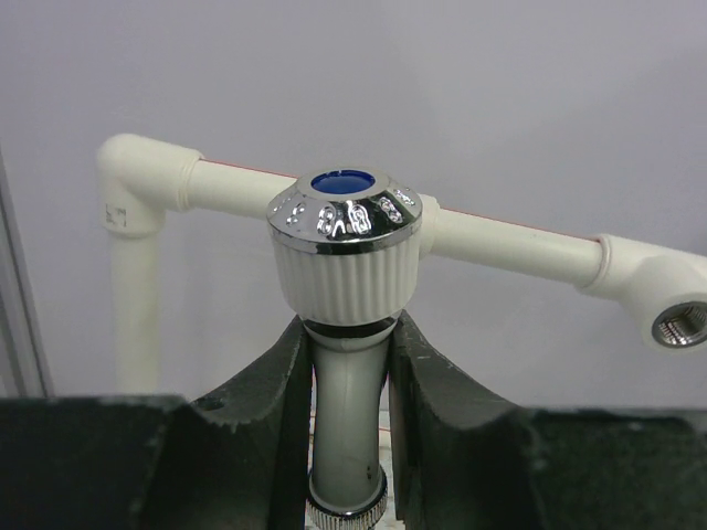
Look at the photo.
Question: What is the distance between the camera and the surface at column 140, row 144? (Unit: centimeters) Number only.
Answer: 20.8

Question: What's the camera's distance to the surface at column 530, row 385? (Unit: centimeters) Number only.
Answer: 65.2

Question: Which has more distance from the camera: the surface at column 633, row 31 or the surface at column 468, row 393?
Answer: surface at column 633, row 31

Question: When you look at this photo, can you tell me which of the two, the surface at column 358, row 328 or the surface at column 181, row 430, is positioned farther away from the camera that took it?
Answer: surface at column 358, row 328

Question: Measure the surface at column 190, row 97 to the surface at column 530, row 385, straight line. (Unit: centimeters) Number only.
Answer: 59.2

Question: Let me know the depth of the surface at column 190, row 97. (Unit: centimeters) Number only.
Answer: 37.9

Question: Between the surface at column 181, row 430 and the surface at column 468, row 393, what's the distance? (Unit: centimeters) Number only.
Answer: 5.6

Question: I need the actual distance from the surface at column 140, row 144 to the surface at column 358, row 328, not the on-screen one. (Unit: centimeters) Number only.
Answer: 16.4

